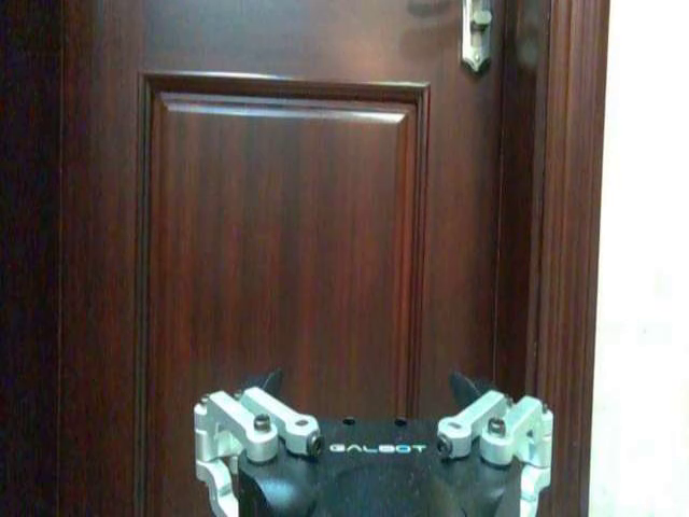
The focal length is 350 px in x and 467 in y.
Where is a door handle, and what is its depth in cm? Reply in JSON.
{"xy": [475, 56], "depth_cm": 52.5}
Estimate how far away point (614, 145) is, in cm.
44.6
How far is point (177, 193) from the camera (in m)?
0.529
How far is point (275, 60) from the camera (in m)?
0.530
